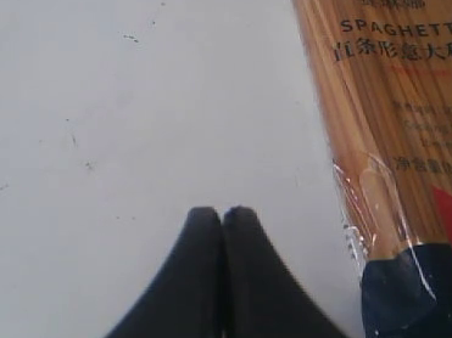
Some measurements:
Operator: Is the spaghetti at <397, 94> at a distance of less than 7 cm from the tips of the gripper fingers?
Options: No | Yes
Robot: No
